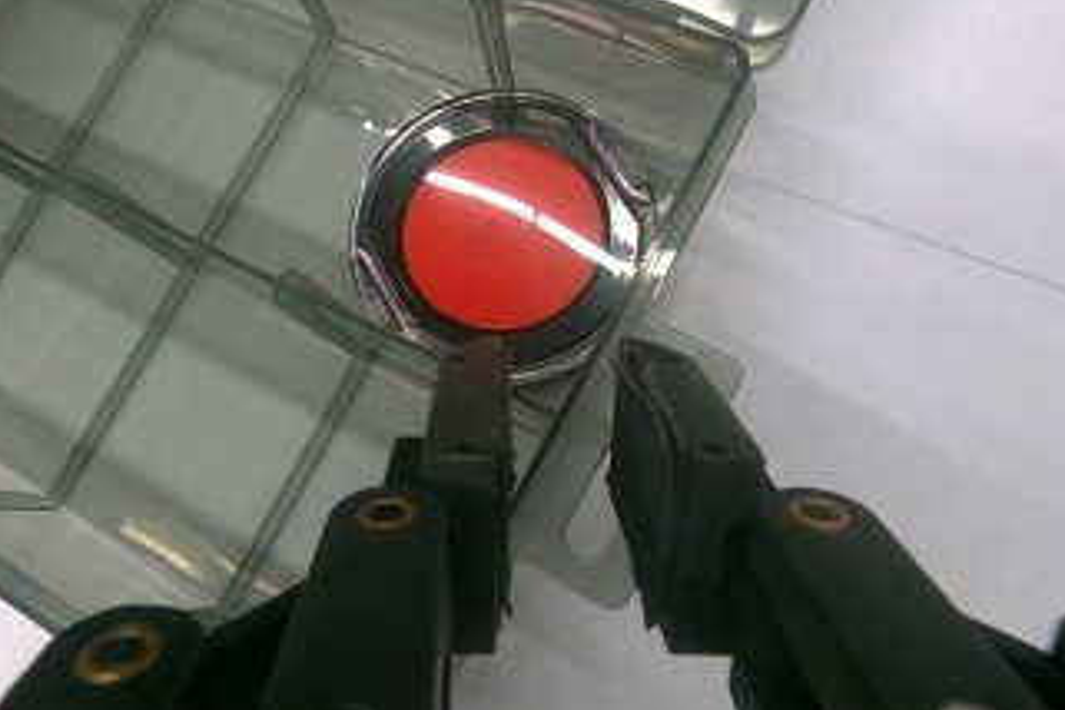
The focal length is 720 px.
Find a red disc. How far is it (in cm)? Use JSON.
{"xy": [502, 223], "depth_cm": 14.1}
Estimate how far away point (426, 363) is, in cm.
14.6
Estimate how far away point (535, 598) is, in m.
0.137
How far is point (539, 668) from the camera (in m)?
0.134
